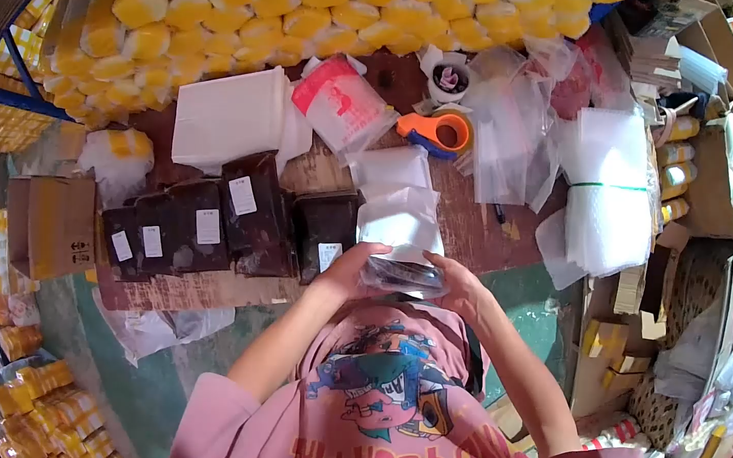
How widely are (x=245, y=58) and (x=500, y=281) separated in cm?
133.8

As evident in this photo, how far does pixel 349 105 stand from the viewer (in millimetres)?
637

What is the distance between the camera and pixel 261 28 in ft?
1.619

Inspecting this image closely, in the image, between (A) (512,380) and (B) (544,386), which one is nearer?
(B) (544,386)

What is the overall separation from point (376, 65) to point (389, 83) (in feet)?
0.201

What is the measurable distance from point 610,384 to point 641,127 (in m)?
1.544

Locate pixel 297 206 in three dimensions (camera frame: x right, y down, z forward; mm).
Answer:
(-152, -50, 685)

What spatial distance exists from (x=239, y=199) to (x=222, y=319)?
3.335ft

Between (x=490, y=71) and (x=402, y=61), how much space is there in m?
0.211

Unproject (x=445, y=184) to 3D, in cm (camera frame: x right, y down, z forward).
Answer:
(18.0, -10.0, 69.8)

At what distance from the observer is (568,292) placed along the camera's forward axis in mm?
1369

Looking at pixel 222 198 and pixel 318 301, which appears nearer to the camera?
pixel 318 301

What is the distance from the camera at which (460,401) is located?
0.862 feet

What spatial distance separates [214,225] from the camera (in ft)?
1.927

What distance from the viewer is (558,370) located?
4.554ft

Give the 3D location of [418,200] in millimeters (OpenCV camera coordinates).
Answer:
(106, -59, 642)

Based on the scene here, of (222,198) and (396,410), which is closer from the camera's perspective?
(396,410)

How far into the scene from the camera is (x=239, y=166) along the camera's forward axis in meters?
0.561

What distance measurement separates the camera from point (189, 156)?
2.073 ft

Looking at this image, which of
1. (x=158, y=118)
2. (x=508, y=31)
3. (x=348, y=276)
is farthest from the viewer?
(x=158, y=118)

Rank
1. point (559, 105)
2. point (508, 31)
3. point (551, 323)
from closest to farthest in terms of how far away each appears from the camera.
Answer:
1. point (508, 31)
2. point (559, 105)
3. point (551, 323)

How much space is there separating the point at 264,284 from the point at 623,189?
2.851ft

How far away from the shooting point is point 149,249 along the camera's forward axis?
1.929 ft
